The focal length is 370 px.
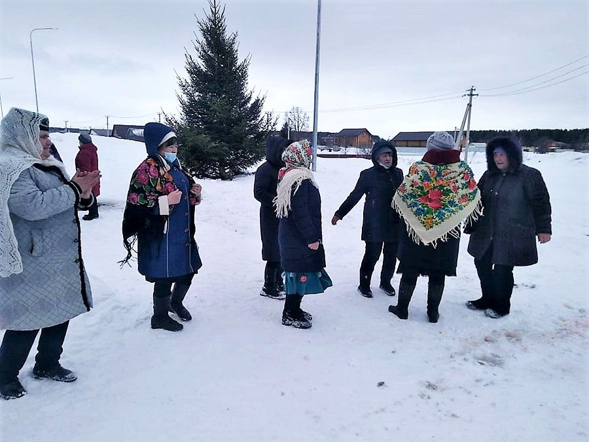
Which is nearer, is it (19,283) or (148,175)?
(19,283)

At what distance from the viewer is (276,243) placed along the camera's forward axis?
426cm

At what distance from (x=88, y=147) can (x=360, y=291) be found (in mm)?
6775

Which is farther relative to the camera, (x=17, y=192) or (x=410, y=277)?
(x=410, y=277)

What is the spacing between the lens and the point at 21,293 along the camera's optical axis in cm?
233

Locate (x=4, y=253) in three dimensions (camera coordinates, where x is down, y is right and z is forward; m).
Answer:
(0.20, -1.74, 2.20)

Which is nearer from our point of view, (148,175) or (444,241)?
(148,175)

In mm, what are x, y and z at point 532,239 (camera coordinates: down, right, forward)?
(184, 2389, 3678)

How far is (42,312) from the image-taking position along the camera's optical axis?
2.39m

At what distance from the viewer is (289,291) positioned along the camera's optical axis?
11.7 feet

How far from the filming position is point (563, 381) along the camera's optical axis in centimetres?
279

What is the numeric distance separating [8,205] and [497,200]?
4142mm

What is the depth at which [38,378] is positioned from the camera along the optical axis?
8.66 ft

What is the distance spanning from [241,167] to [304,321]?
9594mm

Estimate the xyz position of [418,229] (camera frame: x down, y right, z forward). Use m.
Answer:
(0.08, 1.22, 3.61)

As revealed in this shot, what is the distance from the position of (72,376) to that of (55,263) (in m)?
0.88

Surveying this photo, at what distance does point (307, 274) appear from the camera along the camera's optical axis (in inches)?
139

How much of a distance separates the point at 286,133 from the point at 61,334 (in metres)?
3.18

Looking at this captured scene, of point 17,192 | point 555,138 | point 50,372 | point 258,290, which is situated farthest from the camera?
point 555,138

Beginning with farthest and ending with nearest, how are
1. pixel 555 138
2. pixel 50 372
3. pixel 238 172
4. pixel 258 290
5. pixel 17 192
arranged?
pixel 555 138
pixel 238 172
pixel 258 290
pixel 50 372
pixel 17 192

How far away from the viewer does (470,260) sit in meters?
5.84

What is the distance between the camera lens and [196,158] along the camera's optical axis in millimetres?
11484

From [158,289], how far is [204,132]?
9.59 metres
